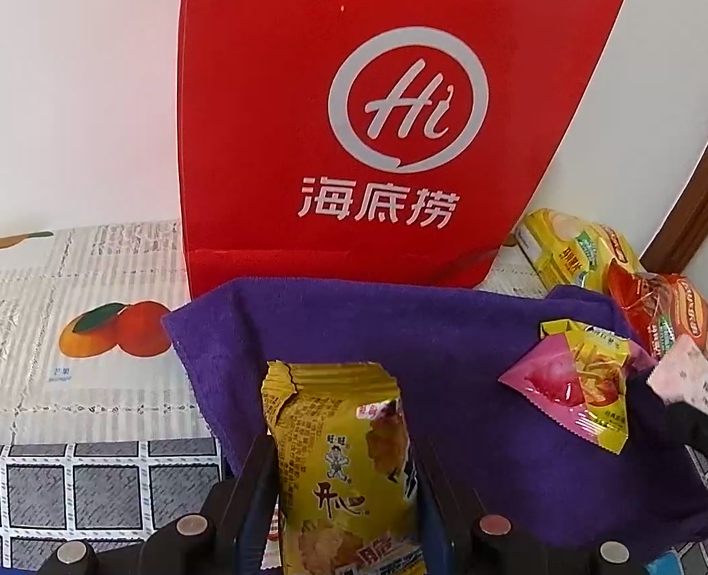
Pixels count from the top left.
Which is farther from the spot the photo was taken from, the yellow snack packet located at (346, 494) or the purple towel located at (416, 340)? purple towel
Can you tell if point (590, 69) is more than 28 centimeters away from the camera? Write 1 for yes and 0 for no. 0
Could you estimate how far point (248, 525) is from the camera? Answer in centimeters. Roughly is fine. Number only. 7
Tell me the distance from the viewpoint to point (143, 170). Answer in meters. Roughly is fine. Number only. 0.29
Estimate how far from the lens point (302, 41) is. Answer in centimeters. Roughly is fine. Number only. 16
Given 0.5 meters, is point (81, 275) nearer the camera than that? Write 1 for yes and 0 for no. 1
